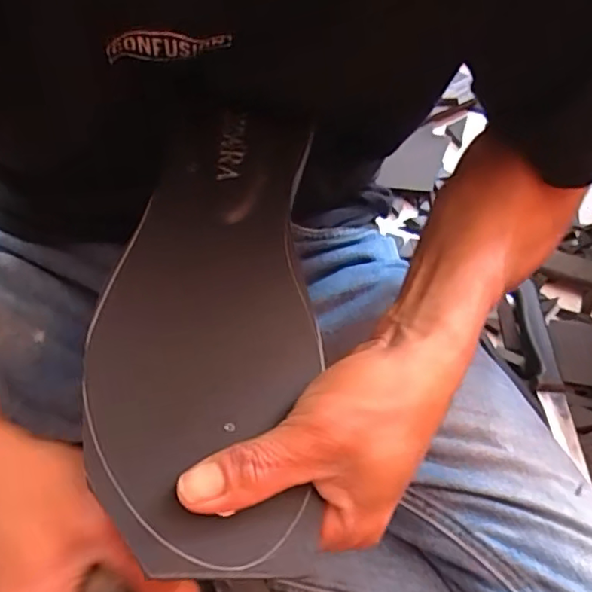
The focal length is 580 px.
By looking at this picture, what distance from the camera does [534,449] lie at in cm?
35.9

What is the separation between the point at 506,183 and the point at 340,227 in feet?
0.55

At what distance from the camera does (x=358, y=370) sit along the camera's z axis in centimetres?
24.0

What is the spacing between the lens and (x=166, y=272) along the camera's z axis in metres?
0.27

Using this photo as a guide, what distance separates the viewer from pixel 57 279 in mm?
416

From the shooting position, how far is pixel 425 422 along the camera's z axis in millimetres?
238

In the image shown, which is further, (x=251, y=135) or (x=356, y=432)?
(x=251, y=135)

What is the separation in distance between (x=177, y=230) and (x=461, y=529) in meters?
0.23

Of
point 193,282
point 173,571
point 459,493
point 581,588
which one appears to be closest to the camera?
point 173,571

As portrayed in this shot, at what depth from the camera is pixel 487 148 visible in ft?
1.16

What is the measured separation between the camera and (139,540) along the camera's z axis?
0.21 metres

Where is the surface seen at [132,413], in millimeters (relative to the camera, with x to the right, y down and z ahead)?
(-66, 48, 235)

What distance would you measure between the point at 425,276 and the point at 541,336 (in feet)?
0.91

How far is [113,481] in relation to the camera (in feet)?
0.72

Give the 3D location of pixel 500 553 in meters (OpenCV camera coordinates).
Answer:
(0.113, 0.143, 0.318)

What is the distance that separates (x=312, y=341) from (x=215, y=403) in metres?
0.05

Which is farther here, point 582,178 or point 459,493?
point 459,493

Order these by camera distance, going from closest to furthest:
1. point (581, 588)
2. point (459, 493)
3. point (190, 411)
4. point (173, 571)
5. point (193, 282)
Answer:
point (173, 571)
point (190, 411)
point (193, 282)
point (581, 588)
point (459, 493)

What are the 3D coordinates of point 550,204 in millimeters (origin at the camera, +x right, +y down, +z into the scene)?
(139, -50, 314)

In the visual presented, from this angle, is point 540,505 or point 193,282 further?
point 540,505

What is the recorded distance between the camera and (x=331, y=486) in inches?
8.91

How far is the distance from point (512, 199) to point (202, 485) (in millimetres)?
213

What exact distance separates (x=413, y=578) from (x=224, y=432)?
0.602 ft
